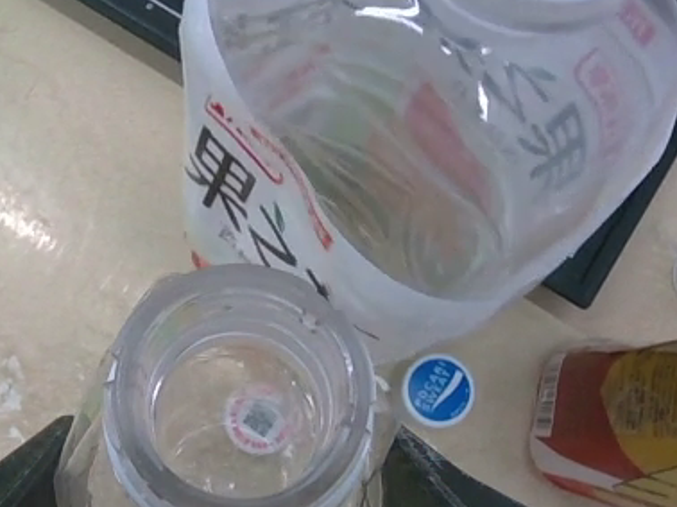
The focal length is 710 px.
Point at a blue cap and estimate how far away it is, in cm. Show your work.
Position in the image: (439, 391)
Endpoints: (437, 355), (437, 427)
Size in pixels = 427 − 355 = 72 px
Real size ≈ 2.8 cm
Distance = focal length × real size / size in pixels = 710 × 2.8 / 72 = 27.6 cm
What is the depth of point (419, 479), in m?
0.104
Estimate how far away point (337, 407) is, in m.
0.131
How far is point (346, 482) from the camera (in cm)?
12.8
